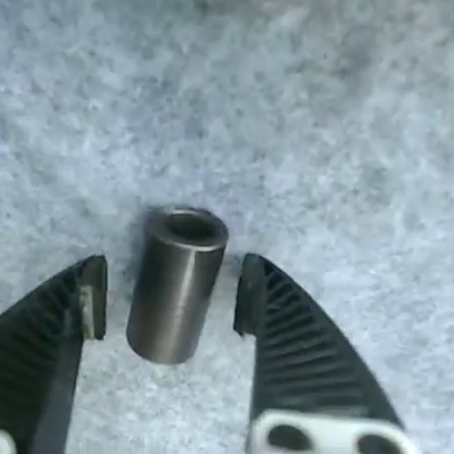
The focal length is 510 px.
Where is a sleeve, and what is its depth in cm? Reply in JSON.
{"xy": [176, 286], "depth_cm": 10.6}
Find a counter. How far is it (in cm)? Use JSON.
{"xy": [372, 79], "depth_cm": 10.4}
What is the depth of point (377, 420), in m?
0.079
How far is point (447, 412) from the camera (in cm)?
14.2
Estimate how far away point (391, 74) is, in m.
0.103
